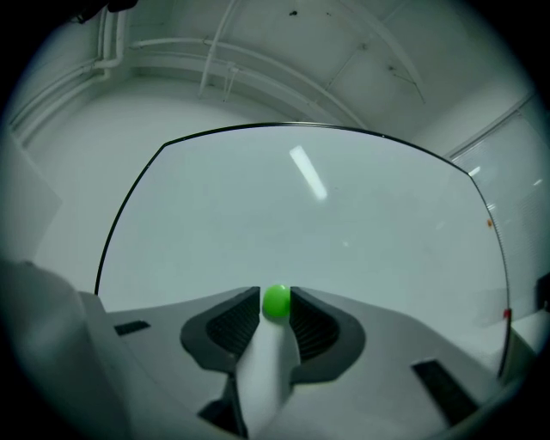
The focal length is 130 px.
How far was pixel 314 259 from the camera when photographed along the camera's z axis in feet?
0.44

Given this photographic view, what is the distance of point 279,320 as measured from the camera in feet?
0.36

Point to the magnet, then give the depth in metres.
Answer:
[275,303], 0.108 metres

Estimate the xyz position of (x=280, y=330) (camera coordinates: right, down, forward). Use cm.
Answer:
(0.5, 10.9, 10.5)

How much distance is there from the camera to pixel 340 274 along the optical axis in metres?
0.13

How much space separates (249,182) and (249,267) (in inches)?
4.80

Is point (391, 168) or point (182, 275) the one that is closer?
point (182, 275)

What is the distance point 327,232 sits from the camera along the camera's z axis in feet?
0.48

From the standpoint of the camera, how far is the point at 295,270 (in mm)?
131

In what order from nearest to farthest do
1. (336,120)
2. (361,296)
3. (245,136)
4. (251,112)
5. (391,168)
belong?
(361,296) < (391,168) < (245,136) < (251,112) < (336,120)

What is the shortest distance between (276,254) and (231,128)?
1.062 feet

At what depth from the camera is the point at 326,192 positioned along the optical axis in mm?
174

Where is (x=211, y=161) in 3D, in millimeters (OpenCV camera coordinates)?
(-123, -113, 222)

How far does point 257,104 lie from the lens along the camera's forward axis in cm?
140.5

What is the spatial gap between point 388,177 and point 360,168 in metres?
0.06

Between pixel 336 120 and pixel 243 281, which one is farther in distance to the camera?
pixel 336 120

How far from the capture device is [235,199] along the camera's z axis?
176 mm

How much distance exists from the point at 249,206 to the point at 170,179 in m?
0.19
